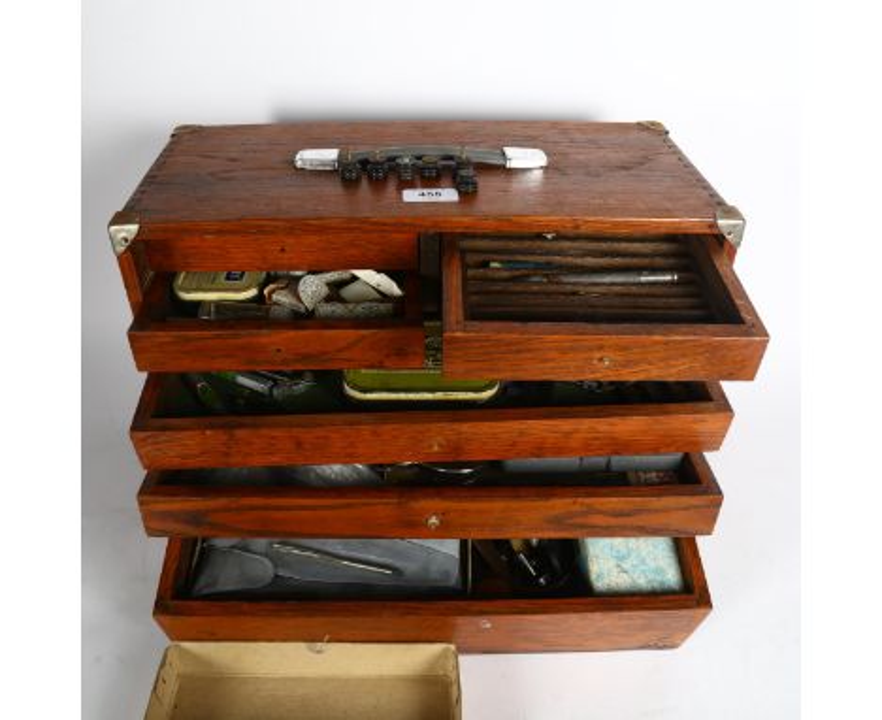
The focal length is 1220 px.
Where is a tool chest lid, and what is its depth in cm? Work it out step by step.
Pixel: (366, 206)
Opposite edges: (140, 183), (705, 183)
Size in the image = 705 - 140 = 565 px
Actual size ≈ 35.1 cm
Depth = focal length · actual size / size in the image = 1220 · 35.1 / 565 = 75.8 cm
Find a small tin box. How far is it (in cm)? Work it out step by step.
Pixel: (630, 564)
Opposite edges: (579, 560), (681, 572)
Size in the image = √((681 - 579)² + (572 - 560)²) = 103 px
Actual size ≈ 7.2 cm
Depth = focal length · actual size / size in the image = 1220 · 7.2 / 103 = 85.3 cm
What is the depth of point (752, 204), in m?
0.969
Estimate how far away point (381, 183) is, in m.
0.767
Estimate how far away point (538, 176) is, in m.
0.776
